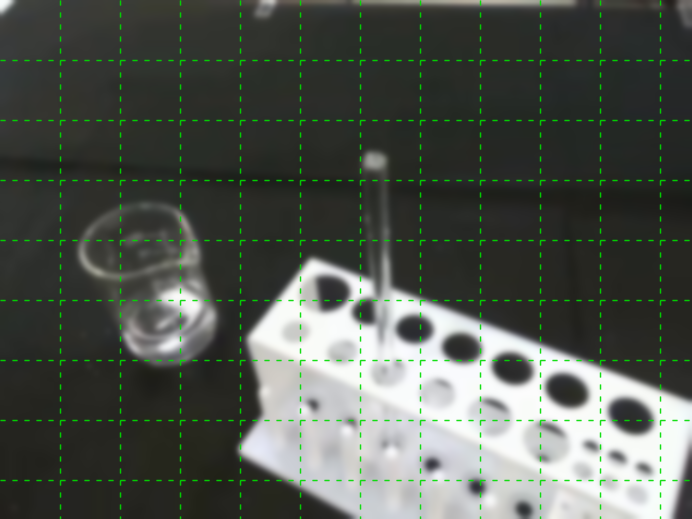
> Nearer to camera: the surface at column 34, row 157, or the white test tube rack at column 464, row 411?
The white test tube rack at column 464, row 411
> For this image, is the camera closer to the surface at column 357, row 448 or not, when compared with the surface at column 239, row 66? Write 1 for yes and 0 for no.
1
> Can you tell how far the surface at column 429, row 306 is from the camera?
38.2 cm
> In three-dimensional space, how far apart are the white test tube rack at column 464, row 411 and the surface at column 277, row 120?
41.8 cm
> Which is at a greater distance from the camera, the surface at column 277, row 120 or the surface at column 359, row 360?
The surface at column 277, row 120
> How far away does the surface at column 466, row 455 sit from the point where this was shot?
40.4 cm
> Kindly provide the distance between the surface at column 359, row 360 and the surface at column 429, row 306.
5.5 cm
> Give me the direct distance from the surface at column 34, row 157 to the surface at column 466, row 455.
50.0 cm
